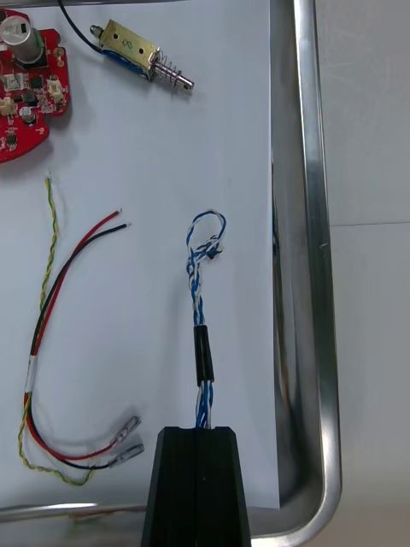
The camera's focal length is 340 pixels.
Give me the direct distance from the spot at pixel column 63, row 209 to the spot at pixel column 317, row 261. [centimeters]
Approximately 14.6cm.
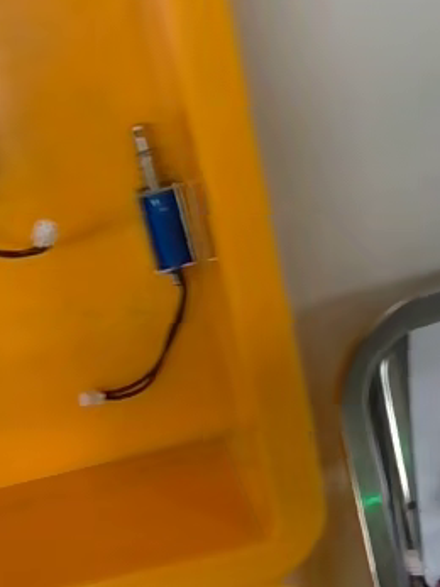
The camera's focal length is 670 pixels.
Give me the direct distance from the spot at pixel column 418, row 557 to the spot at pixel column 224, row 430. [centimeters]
Approximately 11.2cm.
